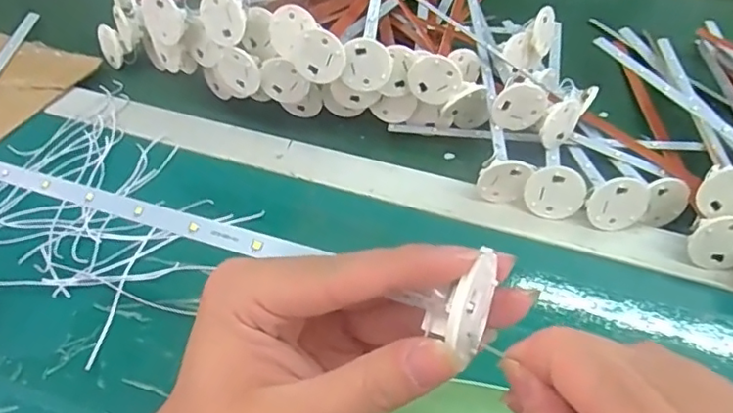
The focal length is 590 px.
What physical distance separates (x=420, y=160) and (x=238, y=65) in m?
0.157

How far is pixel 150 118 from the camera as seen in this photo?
485mm

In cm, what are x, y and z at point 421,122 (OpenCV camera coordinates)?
(4.4, -6.7, 47.6)

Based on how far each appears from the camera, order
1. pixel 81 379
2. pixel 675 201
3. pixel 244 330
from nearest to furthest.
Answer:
pixel 244 330
pixel 81 379
pixel 675 201

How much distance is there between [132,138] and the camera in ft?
1.514

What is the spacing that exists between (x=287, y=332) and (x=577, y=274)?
0.759ft

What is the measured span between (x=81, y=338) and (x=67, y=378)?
0.96 inches

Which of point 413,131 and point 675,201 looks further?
point 413,131

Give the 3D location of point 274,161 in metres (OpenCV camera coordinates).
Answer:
(-0.070, -0.034, 0.447)

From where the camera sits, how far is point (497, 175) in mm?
397

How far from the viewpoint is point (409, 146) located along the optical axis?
0.473 metres

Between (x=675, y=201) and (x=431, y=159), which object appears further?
(x=431, y=159)

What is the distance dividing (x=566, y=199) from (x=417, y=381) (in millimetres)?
255

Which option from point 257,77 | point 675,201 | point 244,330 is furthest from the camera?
point 257,77

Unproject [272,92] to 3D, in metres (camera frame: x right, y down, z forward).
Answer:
(-0.073, -0.088, 0.456)

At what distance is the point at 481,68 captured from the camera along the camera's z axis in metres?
0.482

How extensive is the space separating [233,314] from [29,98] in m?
0.411

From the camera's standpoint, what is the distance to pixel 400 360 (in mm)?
177

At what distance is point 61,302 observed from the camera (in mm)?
354

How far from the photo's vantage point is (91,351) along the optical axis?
33.4 centimetres

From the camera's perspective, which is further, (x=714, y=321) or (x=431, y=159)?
(x=431, y=159)

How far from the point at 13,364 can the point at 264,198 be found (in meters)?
0.180

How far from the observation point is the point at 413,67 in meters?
0.430
